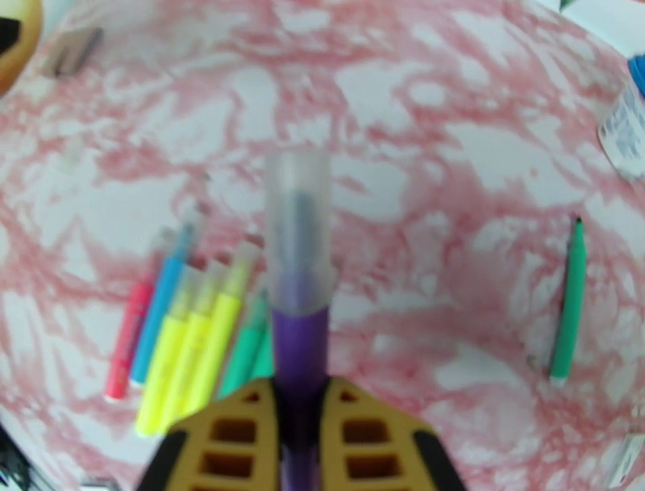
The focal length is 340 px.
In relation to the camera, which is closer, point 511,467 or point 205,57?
point 511,467

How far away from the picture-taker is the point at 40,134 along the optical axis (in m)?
0.289

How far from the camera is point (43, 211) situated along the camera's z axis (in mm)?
258

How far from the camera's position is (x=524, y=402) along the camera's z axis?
0.547 ft

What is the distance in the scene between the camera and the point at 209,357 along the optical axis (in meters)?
0.191

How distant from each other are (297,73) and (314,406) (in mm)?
245

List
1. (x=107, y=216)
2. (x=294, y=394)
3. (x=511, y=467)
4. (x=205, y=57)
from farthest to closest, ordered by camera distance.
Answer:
(x=205, y=57) → (x=107, y=216) → (x=511, y=467) → (x=294, y=394)

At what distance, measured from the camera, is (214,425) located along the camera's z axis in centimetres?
6.5

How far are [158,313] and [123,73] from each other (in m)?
0.256

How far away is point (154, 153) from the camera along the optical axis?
9.86 inches

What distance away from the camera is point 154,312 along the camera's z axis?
204 millimetres

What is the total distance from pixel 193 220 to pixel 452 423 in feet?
0.742

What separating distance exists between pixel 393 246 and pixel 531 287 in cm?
10.6

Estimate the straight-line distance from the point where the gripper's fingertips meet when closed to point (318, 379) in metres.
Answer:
0.018

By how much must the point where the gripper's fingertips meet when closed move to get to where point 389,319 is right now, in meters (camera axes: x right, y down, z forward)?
(0.050, 0.004, 0.107)

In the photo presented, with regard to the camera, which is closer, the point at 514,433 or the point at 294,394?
the point at 294,394

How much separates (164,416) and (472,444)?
208 millimetres

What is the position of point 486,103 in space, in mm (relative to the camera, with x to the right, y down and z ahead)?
(146, -103, 224)

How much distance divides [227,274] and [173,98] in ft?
0.554

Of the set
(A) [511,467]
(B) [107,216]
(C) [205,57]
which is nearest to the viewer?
(A) [511,467]

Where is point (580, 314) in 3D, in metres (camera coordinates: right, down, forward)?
(0.192, 0.057, 0.164)

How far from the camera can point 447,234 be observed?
0.205 meters

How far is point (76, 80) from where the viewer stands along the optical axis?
30.2cm

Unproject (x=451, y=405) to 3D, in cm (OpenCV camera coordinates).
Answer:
(9.3, 11.0, 17.6)

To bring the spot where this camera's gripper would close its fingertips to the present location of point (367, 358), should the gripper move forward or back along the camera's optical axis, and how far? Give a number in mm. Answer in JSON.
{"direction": "forward", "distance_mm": 103}

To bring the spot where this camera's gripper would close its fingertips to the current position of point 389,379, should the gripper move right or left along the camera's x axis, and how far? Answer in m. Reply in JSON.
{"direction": "right", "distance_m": 0.050}

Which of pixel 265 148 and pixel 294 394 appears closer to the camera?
pixel 294 394
